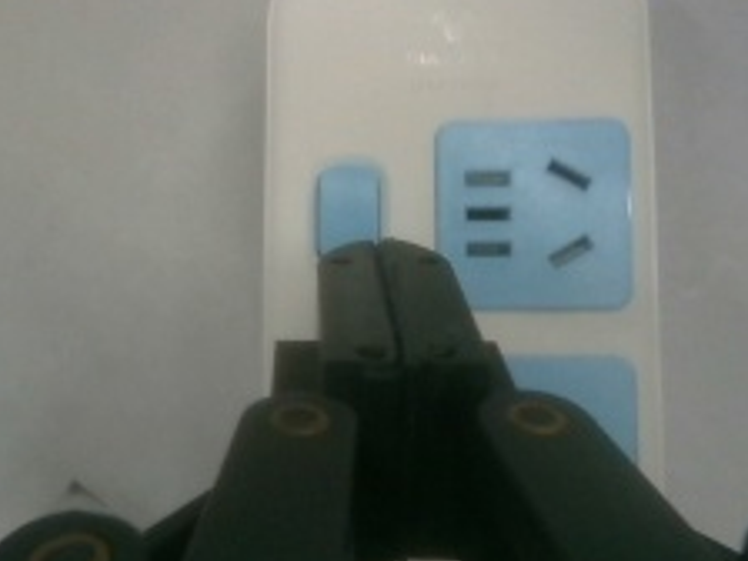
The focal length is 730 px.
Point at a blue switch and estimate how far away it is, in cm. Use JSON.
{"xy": [352, 181], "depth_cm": 13.2}
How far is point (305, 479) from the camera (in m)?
0.062
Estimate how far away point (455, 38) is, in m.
0.135
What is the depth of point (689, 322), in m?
0.153
